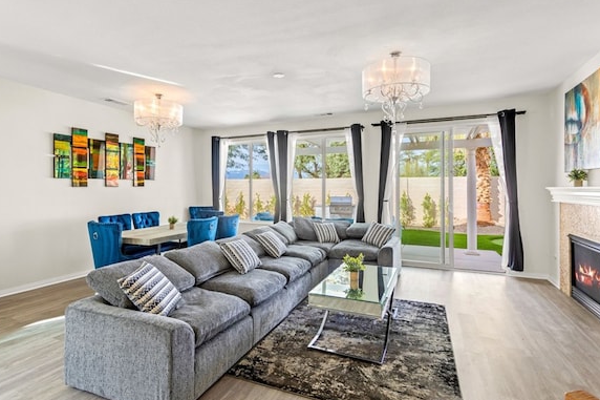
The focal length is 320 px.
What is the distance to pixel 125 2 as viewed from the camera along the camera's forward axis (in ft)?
7.57

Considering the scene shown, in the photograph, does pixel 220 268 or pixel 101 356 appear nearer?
pixel 101 356

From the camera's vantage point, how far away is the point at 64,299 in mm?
3926

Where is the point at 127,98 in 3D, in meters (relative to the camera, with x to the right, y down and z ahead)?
(-2.72, -1.60, 4.81)

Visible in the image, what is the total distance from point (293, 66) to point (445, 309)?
3357mm

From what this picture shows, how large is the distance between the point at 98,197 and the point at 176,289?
3.65 meters

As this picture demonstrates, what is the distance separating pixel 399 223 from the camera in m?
6.09

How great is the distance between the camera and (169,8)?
241cm

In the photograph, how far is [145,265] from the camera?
247cm

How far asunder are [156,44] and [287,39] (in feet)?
4.24

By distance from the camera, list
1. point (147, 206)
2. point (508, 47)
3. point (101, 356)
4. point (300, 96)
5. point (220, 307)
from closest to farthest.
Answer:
1. point (101, 356)
2. point (220, 307)
3. point (508, 47)
4. point (300, 96)
5. point (147, 206)

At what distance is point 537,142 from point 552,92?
0.75 metres

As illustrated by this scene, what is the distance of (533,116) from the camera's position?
513 centimetres

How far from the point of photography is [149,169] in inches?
245

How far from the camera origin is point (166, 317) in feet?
6.65

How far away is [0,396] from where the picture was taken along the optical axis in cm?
209

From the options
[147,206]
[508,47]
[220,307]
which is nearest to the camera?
[220,307]

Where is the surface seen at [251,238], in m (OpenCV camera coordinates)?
(-0.67, 0.52, 4.24)

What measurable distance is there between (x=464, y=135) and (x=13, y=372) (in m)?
6.78

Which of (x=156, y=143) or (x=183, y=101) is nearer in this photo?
(x=183, y=101)

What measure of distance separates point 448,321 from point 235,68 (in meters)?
3.70

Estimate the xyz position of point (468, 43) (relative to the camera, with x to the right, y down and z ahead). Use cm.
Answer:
(165, -154, 315)
